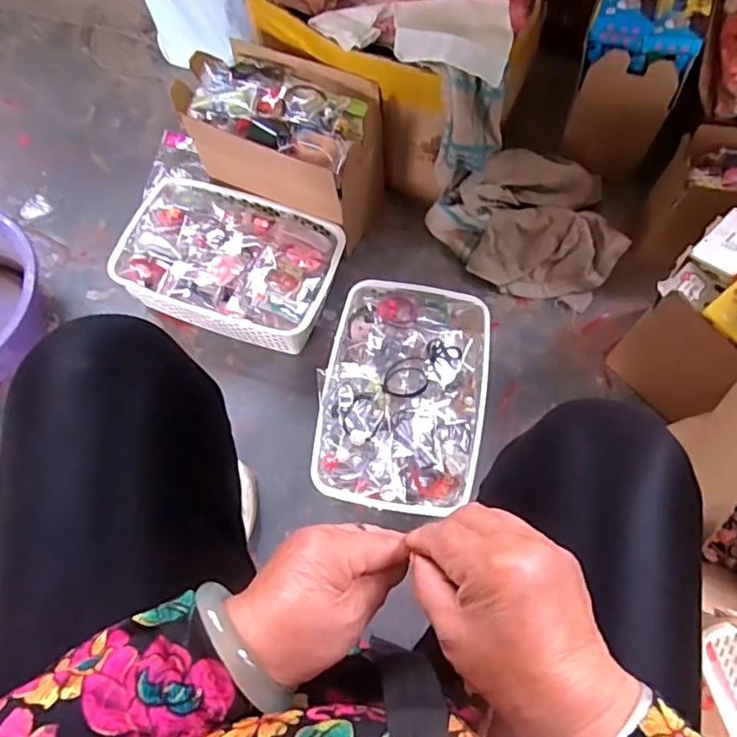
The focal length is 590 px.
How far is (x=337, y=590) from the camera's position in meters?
0.300

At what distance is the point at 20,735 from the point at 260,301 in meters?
0.590

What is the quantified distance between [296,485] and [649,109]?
74.1 cm

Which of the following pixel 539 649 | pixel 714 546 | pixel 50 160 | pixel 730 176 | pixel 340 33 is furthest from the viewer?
pixel 50 160

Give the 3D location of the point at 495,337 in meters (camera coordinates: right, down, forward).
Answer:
(0.192, -0.047, 0.889)

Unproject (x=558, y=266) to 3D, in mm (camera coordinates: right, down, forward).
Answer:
(289, -154, 890)

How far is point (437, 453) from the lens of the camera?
0.699 m

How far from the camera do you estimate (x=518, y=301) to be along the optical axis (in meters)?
0.900

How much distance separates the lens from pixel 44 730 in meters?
0.257

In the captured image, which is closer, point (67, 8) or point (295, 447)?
point (295, 447)

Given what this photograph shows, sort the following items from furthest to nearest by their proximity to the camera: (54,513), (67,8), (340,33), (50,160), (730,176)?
(67,8) → (50,160) → (730,176) → (340,33) → (54,513)

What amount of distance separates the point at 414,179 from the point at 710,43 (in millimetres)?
453

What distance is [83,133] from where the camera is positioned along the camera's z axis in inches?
39.75

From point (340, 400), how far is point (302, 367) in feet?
0.512

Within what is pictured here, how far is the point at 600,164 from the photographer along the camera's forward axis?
0.945 metres

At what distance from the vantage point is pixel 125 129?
1.025 meters

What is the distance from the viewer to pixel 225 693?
274mm

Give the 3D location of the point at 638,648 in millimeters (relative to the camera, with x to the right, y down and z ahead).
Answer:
(166, 172, 361)

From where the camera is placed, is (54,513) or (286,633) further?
(54,513)

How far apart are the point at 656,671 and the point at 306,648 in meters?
0.224

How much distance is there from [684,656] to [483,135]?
0.665 metres

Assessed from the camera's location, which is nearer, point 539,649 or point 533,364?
point 539,649

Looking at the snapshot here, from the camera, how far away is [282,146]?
2.454ft
